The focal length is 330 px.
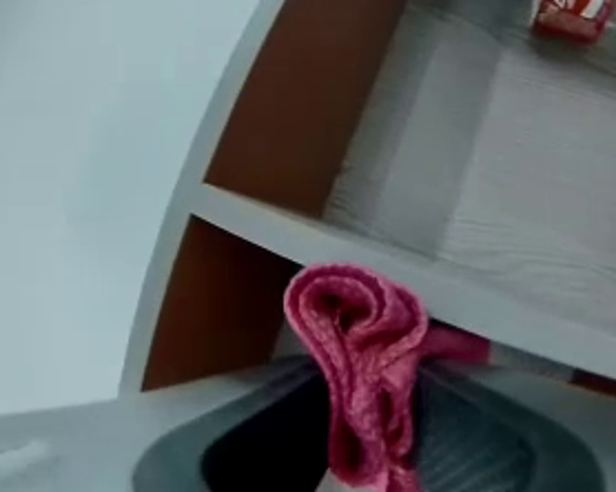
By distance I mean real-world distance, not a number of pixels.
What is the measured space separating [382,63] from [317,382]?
0.224 meters

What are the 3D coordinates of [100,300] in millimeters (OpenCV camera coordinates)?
(-209, 59, 328)

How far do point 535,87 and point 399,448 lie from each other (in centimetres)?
23.7

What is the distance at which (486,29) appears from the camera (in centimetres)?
19.7

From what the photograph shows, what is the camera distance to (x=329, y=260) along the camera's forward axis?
102mm

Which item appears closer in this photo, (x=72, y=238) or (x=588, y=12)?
(x=588, y=12)

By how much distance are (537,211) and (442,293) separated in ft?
0.495

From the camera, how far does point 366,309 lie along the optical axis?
10.0 centimetres

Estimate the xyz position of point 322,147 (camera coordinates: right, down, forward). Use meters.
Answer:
(0.008, -0.059, 0.195)

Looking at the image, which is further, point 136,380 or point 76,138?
point 76,138

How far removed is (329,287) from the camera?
0.101m

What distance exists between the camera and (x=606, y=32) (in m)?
0.154

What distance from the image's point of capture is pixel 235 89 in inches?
4.48

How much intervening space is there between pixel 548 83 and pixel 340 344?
0.233m

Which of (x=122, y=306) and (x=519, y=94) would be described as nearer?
(x=519, y=94)

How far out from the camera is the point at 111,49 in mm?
343

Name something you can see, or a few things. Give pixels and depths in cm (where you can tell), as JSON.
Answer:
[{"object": "cloth", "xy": [357, 344], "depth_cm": 9.3}, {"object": "clear bottle", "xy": [583, 1]}]

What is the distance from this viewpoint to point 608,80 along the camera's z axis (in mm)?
165
